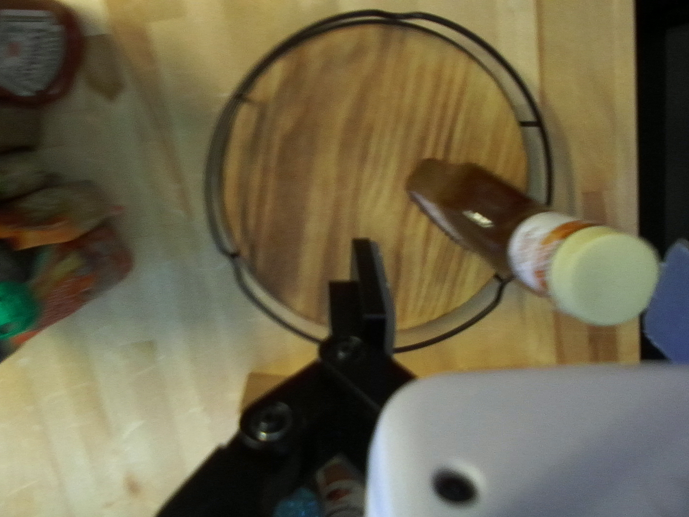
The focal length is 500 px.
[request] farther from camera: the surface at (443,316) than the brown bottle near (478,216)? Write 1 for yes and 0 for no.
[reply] 1
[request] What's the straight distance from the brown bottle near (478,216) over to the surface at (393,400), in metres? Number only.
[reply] 0.174
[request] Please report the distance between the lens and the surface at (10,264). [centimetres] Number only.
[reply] 26.5
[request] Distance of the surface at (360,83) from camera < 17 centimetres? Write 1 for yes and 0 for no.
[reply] 0
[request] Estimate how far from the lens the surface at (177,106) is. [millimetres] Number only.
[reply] 373
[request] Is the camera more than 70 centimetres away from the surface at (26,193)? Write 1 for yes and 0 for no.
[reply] 0
